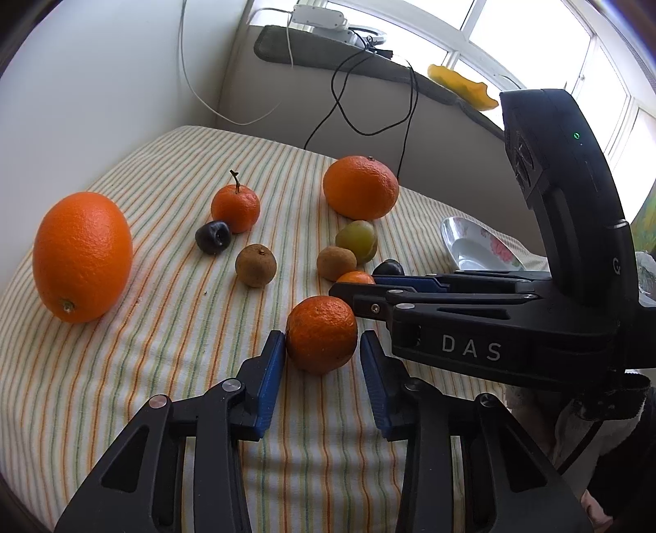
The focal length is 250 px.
How far from the camera would you say the point at (120,220) is? -> 9.9 cm
Estimate the distance that separates the point at (288,378) and the point at (339,239). -> 11.1 cm
What is the true 3D distance from the point at (120,220) to the point at (171,224)? -> 6.6 cm
Find the distance between the point at (177,106) and the camera. -> 26.4 cm
Compared to the point at (258,406), how much farther from the lens is the point at (339,239)? -> 12.0 cm
What is the distance between the camera and the point at (309,116)? -> 43.2 cm
